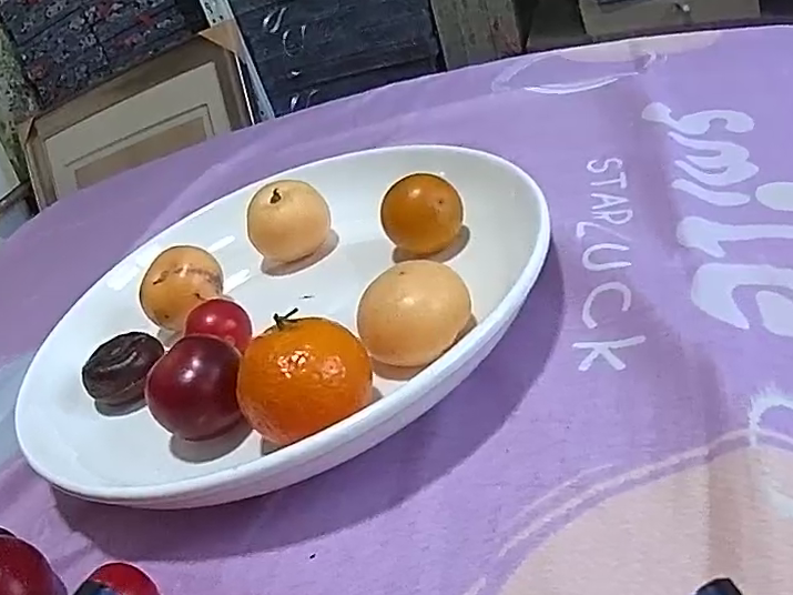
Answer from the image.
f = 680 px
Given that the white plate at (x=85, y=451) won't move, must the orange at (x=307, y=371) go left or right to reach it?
left
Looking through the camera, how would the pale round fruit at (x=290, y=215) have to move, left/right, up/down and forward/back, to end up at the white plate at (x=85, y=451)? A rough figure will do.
left by 0.08 metres, down by 0.12 metres, back by 0.06 metres
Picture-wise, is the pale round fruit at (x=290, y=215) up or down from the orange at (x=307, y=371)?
up
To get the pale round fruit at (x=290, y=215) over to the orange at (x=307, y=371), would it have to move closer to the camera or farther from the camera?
closer
